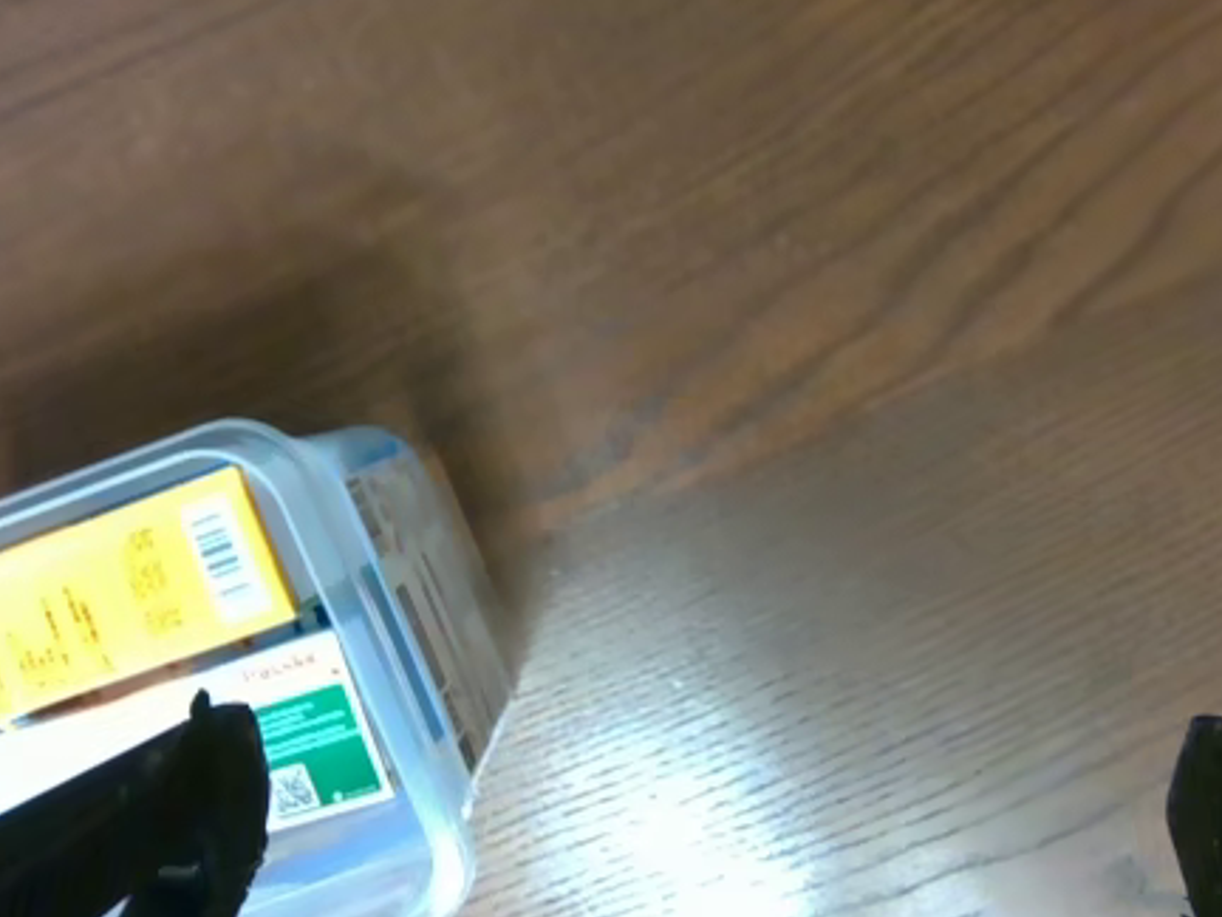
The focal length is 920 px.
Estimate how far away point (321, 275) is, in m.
0.296
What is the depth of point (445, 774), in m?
0.228
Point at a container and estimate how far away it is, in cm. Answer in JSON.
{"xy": [363, 881], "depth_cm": 25.4}
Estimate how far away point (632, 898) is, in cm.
32.3
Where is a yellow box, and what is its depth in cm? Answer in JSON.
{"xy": [148, 581], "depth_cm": 21.9}
